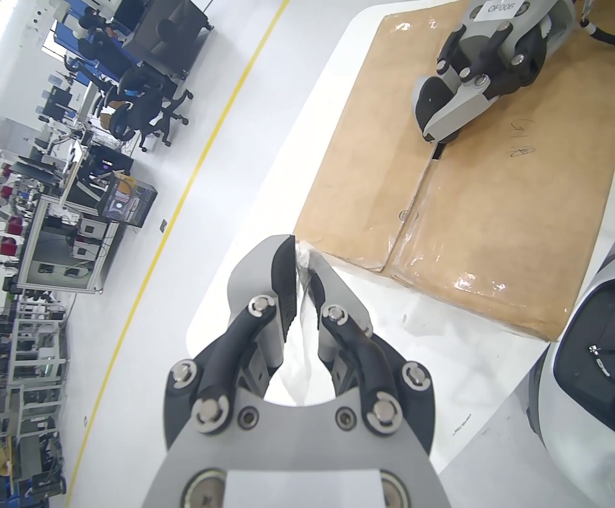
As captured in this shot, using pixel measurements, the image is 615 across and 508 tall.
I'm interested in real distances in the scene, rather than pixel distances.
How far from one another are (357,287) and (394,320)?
0.079 m

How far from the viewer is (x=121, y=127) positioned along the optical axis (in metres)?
2.657

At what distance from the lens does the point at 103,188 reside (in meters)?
2.525

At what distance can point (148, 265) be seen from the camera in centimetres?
230.3

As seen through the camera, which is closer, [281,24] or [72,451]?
[281,24]

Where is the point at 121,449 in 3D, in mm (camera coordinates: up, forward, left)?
(-1734, 1893, 1602)

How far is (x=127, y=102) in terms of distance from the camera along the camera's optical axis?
8.517ft

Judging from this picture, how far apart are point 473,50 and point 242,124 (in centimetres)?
201.4

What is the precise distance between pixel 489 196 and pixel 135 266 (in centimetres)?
303.4

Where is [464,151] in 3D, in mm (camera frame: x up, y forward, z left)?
(91, 192, -144)

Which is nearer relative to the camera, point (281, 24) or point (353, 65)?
point (353, 65)

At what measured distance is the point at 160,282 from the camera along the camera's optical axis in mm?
2075

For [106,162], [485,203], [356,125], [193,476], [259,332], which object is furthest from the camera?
[106,162]

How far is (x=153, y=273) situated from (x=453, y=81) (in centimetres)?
254.6

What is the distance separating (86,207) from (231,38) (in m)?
2.428

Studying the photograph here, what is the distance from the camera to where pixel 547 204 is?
0.155m

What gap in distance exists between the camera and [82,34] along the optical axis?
6.691 feet

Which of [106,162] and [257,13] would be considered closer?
[257,13]

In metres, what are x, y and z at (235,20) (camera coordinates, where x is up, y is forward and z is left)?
(2.571, 2.330, 0.691)

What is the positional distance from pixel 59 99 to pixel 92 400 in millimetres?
4653

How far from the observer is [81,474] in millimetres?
2359

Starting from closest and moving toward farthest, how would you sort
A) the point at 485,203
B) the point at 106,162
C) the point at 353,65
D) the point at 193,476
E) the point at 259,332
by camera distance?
the point at 193,476, the point at 259,332, the point at 485,203, the point at 353,65, the point at 106,162

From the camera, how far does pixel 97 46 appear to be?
1880mm
